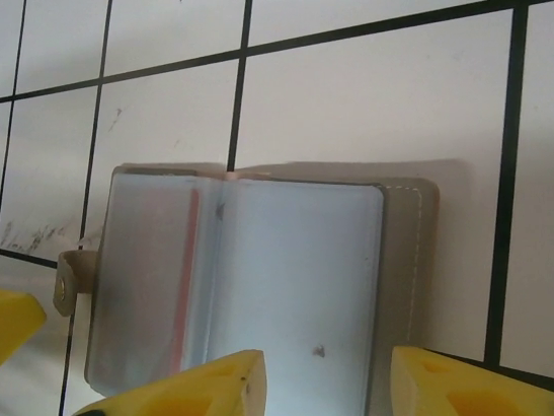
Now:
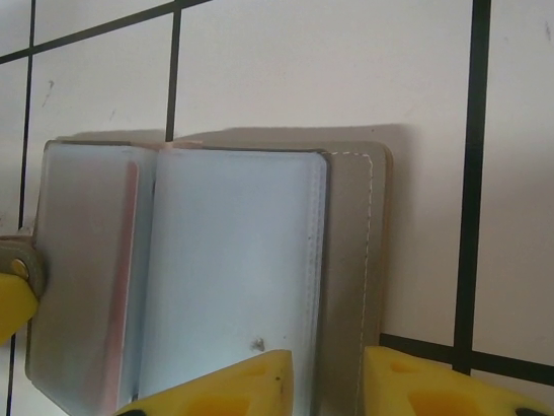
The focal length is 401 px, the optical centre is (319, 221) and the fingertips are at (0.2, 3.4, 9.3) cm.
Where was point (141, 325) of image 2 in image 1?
[203, 332]
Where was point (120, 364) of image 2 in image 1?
[182, 367]
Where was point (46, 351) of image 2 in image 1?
[106, 355]
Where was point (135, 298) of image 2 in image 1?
[197, 309]
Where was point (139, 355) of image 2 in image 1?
[201, 359]
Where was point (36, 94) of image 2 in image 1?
[104, 120]
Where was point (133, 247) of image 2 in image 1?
[196, 264]
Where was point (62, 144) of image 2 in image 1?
[128, 172]
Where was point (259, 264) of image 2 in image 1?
[320, 280]
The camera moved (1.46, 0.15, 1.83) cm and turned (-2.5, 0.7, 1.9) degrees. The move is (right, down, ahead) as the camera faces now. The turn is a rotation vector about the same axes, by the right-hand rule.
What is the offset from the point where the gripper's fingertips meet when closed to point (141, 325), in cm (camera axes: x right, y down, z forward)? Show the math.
In image 1: (203, 332)
Lens distortion: small
With the camera's turn undone = (203, 332) rotated by (2.5, -0.7, -1.9) degrees = (202, 318)
Disparity in x = 202 - 141 = 61 px
Pixels from centre = 202 - 319 = -117 px
Depth = (focal length × move right - pixels from centre × move ahead) / disparity = (401 × 1.46 - (-117) × 1.83) / 61 = (585.46 - (-214.11)) / 61 = 799.57 / 61 = 13.1 cm
Right of the camera = (x - centre x) × depth / focal length = (141 - 319) × 13.1 / 401 = -5.8 cm
Down from the camera = (y - centre y) × depth / focal length = (325 - 221) × 13.1 / 401 = 3.4 cm
From the fingertips = (right, down, depth) - fingertips = (-5.8, 3.4, 13.1) - (0.2, 3.4, 9.3) = (-6.0, 0.0, 3.8) cm
Between the fingers? no
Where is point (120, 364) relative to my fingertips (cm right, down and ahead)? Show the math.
In image 1: (182, 367)
Lens distortion: small
With the camera's turn undone = (182, 367) rotated by (2.5, -0.7, -1.9) degrees = (183, 353)
Disparity in x = 183 - 120 = 63 px
Pixels from centre = 183 - 319 = -136 px
Depth = (focal length × move right - pixels from centre × move ahead) / disparity = (401 × 1.46 - (-136) × 1.83) / 63 = (585.46 - (-248.88)) / 63 = 834.34 / 63 = 13.2 cm
Right of the camera = (x - centre x) × depth / focal length = (120 - 319) × 13.2 / 401 = -6.6 cm
Down from the camera = (y - centre y) × depth / focal length = (364 - 221) × 13.2 / 401 = 4.7 cm
From the fingertips = (right, down, depth) - fingertips = (-6.6, 4.7, 13.2) - (0.2, 3.4, 9.3) = (-6.8, 1.3, 3.9) cm
Between the fingers? no
